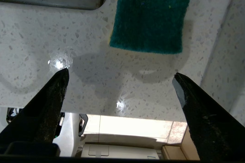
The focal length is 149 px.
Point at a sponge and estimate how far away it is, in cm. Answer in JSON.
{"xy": [149, 26], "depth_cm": 11.8}
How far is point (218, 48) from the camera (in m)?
0.128
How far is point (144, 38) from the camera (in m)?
0.121
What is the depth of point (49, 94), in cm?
9.2
